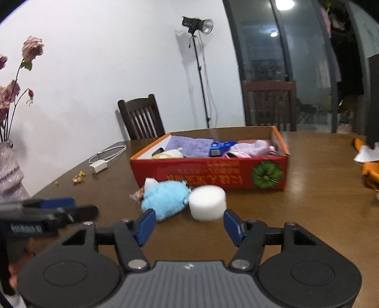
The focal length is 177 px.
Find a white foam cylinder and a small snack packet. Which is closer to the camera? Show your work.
White foam cylinder: at (207, 205), depth ≈ 25.5 cm
Small snack packet: at (137, 195), depth ≈ 34.8 cm
Comparison: 25.5 < 34.8
Closer: white foam cylinder
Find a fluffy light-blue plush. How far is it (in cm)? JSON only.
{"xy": [165, 199], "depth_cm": 28.8}
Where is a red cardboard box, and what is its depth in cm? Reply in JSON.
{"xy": [213, 173], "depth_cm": 32.1}
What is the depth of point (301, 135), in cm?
54.6
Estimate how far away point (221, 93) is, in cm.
179.9
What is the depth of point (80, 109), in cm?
69.9
